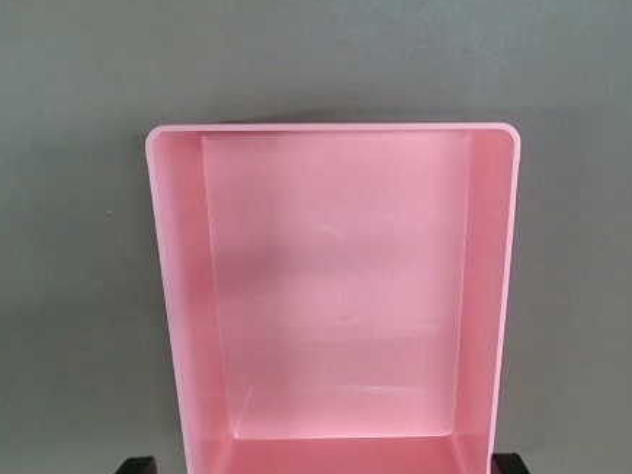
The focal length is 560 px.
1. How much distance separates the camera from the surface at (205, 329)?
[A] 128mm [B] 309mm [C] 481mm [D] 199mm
[C]
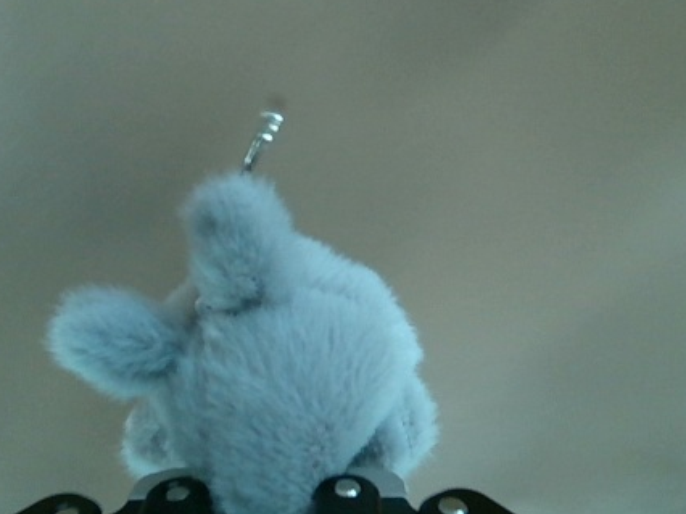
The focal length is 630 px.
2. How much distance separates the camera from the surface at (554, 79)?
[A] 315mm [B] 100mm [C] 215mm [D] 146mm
[A]
